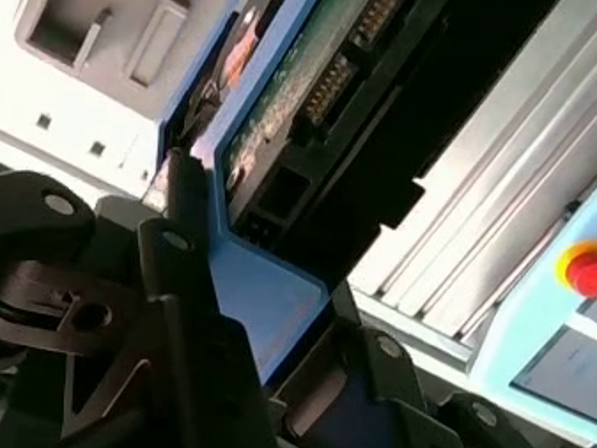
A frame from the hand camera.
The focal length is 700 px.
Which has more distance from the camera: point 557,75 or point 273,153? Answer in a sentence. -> That's point 557,75.
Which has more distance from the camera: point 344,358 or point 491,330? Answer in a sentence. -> That's point 491,330.
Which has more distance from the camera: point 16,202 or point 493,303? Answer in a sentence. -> That's point 493,303.
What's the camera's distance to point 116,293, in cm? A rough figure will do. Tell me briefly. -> Roughly 11 centimeters.
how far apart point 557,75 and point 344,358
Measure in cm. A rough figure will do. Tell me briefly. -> Somewhere around 41 centimeters.
